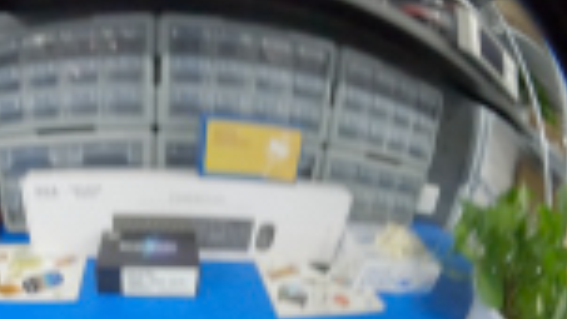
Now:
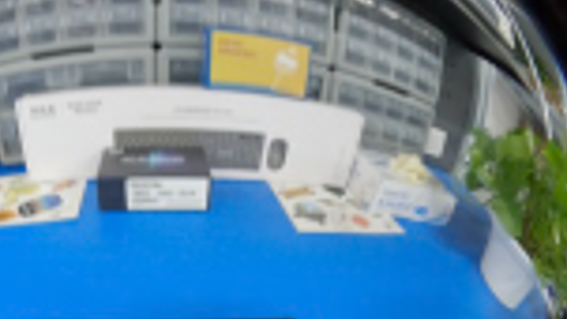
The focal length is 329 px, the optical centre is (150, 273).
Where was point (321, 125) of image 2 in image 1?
[309, 208]
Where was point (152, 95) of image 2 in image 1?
[148, 182]
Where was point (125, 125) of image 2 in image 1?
[123, 211]
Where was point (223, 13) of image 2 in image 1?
[220, 95]
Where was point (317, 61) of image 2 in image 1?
[310, 140]
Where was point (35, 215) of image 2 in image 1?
[38, 293]
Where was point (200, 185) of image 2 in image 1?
[190, 275]
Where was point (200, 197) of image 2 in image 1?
[189, 285]
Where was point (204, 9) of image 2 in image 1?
[202, 91]
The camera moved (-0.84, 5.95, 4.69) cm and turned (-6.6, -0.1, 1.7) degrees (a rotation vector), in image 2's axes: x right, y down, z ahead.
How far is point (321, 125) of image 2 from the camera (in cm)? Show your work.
Same point in image 1: (309, 208)
Lens distortion: too large to triangulate
Estimated depth ≈ 42.2 cm
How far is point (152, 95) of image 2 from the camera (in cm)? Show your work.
Same point in image 1: (148, 182)
Lens distortion: too large to triangulate
Estimated depth ≈ 40.8 cm
